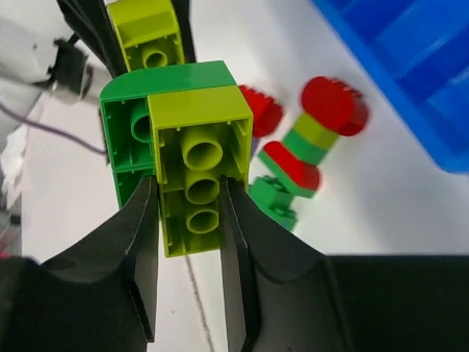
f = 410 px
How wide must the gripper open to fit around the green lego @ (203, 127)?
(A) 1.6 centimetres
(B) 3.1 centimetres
(B)
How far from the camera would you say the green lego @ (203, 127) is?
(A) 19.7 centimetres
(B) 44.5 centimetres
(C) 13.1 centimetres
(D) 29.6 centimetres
(C)
